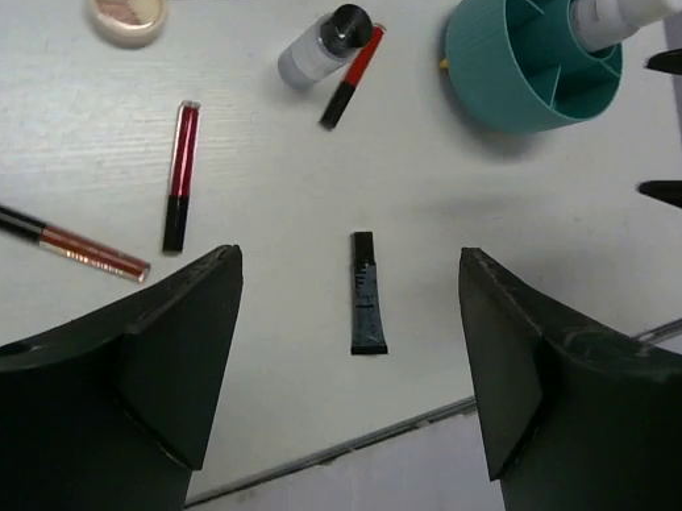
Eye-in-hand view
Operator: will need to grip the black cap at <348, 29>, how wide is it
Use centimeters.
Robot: About 3 centimeters.
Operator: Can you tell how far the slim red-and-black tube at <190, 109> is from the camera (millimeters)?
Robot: About 357 millimeters.
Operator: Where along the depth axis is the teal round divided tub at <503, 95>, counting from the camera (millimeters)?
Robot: About 422 millimeters.
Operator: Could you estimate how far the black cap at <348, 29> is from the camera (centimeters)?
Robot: About 33 centimeters.
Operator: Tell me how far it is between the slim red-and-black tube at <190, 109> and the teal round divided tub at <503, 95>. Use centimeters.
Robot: About 24 centimeters.
